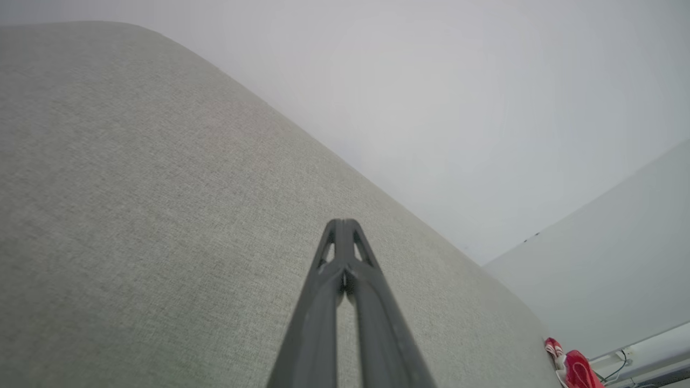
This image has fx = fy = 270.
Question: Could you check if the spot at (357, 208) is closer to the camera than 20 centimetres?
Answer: No.

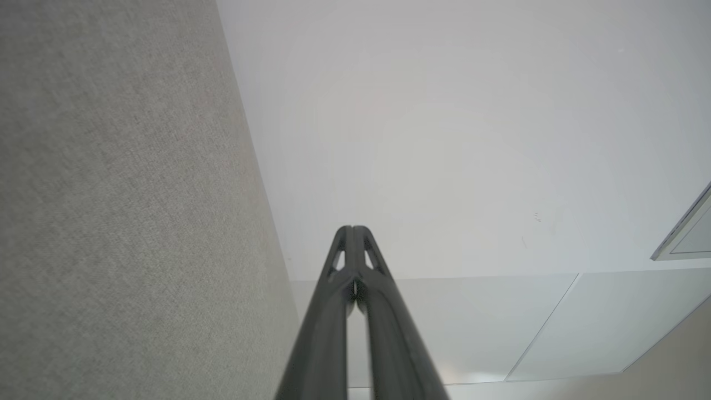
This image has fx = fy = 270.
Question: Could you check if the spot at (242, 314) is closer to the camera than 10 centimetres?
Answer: No.

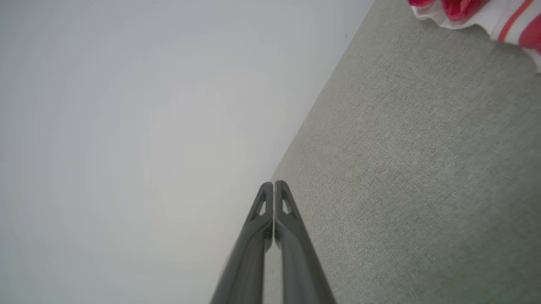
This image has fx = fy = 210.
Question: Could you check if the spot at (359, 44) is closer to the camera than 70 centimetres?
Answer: Yes.

